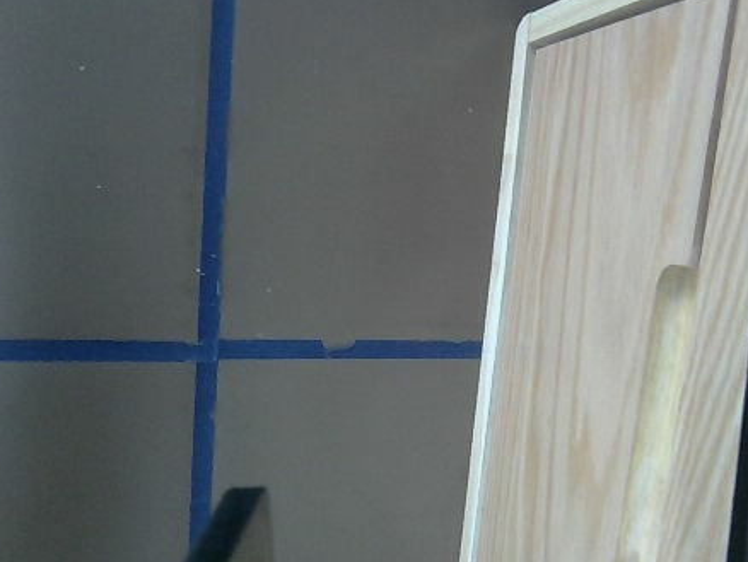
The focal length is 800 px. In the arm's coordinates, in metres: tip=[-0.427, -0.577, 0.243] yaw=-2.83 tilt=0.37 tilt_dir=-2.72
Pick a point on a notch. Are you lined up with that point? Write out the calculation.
Notch: at (660, 421)
Spot straight below the gripper: (302, 320)
Gap right in the image ≈ 0.100 m
Gap up in the image ≈ -0.020 m
Image right, in the arm's axes = (cos(yaw), sin(yaw)) = (cos(-2.83), sin(-2.83)) = (-0.952, -0.307)
Image up, in the arm's axes = (-sin(yaw), cos(yaw)) = (0.307, -0.952)
Move = gap right × image right + gap up × image up = 0.100 × (-0.952, -0.307) + (-0.020) × (0.307, -0.952) = (-0.101, -0.012) m
New position = tip + move = (-0.427, -0.577) + (-0.101, -0.012) = (-0.528, -0.589) m
Length of the move = √((-0.101)² + (-0.012)²) = 0.102 m
Lined up (within 0.02 m)? 0.102 ≥ 0.02, so no
